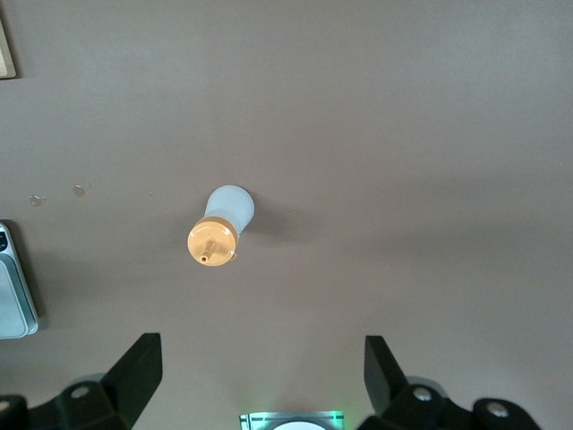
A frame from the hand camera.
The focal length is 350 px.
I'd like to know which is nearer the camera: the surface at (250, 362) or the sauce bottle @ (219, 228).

The sauce bottle @ (219, 228) is in front.

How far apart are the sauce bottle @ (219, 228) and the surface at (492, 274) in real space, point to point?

The distance is about 44.6 cm.

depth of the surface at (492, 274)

The surface at (492, 274) sits about 55.0 cm away.

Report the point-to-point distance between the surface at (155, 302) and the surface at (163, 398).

About 20.5 cm apart.

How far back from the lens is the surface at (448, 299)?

Close to 56.5 cm.

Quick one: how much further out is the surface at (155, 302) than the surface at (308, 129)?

Around 9.1 cm, I think.

